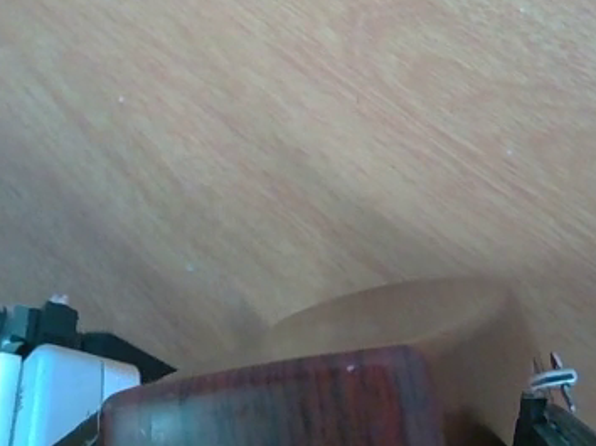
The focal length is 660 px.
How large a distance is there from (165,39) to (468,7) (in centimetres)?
15.3

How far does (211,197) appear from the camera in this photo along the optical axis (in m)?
0.31

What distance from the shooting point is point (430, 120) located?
0.939 ft

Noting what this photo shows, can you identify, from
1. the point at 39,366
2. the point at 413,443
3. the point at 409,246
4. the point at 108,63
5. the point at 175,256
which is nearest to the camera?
the point at 413,443

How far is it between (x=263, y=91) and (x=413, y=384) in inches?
10.06

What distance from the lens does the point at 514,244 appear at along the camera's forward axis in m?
0.26

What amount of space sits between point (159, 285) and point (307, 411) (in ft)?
0.77

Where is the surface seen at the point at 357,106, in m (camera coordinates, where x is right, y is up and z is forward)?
(0.027, 0.053, 0.299)

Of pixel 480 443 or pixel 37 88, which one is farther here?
pixel 37 88

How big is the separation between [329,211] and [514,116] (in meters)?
0.09

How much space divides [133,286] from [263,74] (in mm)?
116

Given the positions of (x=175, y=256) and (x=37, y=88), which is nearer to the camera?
(x=175, y=256)

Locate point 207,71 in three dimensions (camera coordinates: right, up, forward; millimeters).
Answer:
(-44, 75, 328)

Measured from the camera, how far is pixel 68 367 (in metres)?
0.15

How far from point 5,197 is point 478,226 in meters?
0.23

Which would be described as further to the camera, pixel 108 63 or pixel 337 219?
pixel 108 63

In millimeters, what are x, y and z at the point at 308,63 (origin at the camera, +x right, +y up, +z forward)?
(5, 76, 313)

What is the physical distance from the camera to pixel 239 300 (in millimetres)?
288

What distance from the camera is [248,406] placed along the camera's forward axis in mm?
76

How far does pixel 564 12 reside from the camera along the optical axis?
0.28 metres

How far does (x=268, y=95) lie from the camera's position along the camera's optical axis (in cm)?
31.4

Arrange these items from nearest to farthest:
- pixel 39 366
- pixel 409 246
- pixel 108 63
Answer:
pixel 39 366
pixel 409 246
pixel 108 63

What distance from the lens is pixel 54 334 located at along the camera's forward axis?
0.16 metres
